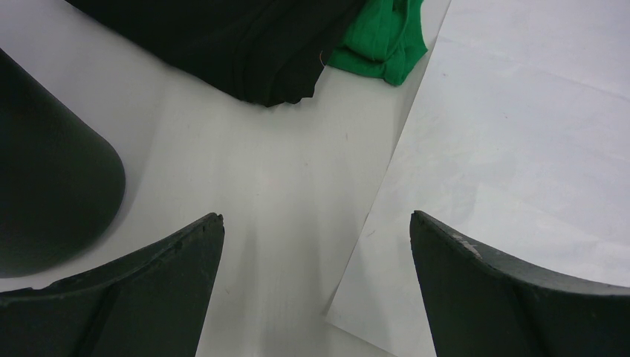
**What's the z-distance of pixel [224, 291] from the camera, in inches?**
7.2in

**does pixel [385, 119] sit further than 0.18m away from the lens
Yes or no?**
yes

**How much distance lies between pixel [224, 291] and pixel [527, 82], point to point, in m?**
0.281m

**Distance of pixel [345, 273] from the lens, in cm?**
18.9cm

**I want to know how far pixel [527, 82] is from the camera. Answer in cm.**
26.5cm

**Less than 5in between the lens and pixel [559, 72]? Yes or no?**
no

